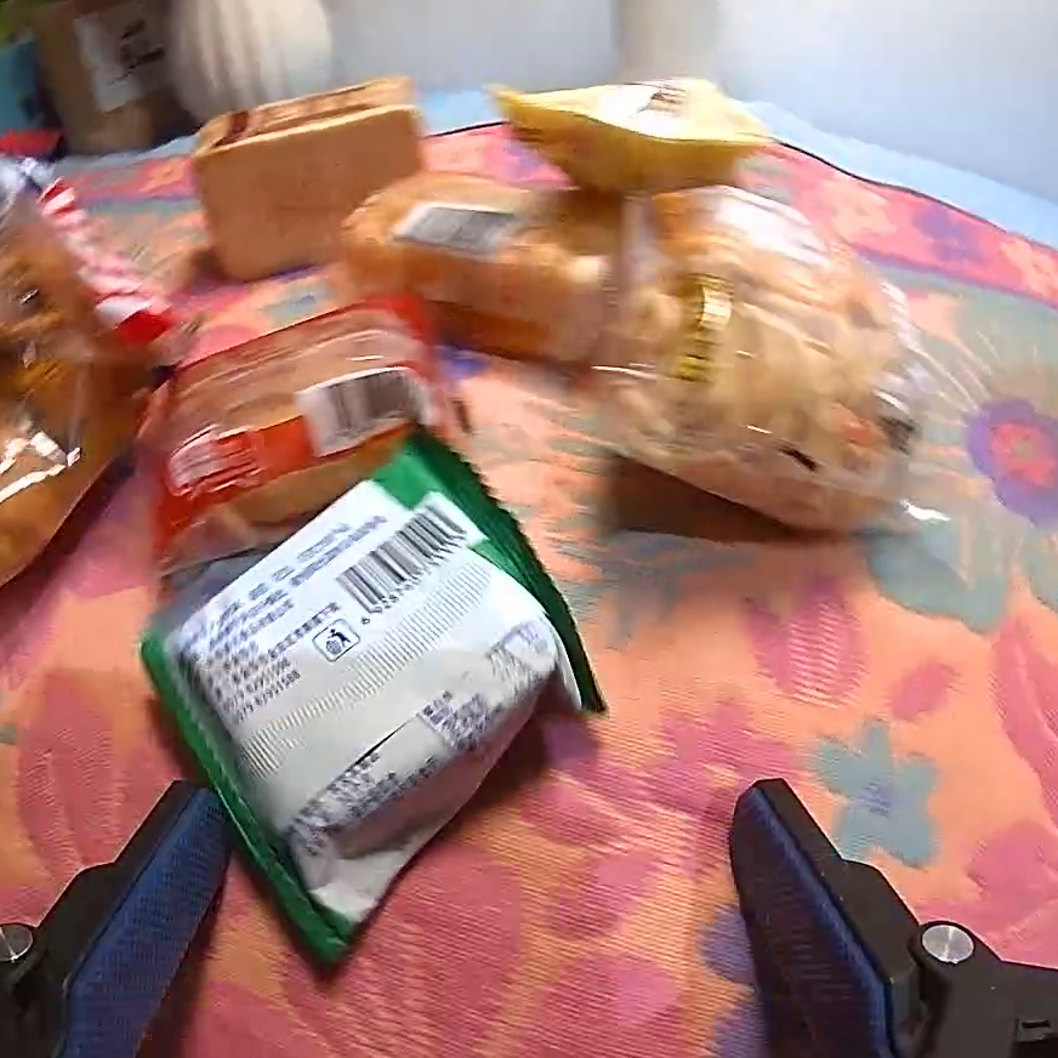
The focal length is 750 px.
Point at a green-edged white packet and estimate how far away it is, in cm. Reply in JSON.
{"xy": [343, 689], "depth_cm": 11.1}
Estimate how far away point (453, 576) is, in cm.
12.2
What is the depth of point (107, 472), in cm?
18.1
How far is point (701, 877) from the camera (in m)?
0.110
